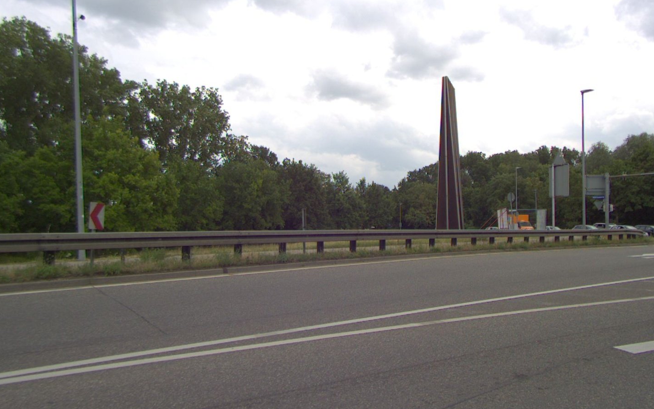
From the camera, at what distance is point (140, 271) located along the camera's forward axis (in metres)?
8.59

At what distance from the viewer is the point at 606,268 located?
12398 millimetres

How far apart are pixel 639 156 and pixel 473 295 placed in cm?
8625

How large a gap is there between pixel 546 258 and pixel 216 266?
1096 centimetres

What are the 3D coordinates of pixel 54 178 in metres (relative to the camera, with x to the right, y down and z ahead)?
(-27.48, -2.51, 45.70)

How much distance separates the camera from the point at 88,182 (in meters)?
45.6

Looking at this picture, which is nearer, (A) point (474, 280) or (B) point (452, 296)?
(B) point (452, 296)

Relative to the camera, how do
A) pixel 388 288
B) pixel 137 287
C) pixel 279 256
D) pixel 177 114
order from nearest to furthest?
pixel 137 287 → pixel 388 288 → pixel 279 256 → pixel 177 114

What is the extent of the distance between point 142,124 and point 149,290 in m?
80.8

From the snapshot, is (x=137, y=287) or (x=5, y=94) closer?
(x=137, y=287)

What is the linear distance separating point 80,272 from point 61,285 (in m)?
0.93

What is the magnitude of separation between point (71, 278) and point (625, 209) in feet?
244

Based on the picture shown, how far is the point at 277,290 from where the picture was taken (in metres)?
7.47

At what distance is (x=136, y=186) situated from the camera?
1988 inches

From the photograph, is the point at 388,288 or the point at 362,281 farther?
the point at 362,281

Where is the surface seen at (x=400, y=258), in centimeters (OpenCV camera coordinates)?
(217, 153, 1325)

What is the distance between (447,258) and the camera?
13.7m

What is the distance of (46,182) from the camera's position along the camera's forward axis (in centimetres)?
4381

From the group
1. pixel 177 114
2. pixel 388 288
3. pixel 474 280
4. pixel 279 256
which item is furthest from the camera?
pixel 177 114

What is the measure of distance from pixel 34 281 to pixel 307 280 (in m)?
4.58

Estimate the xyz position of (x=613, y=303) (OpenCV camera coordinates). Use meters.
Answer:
(4.69, 1.56, 7.30)

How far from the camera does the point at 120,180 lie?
157 feet

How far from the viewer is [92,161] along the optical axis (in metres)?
48.1
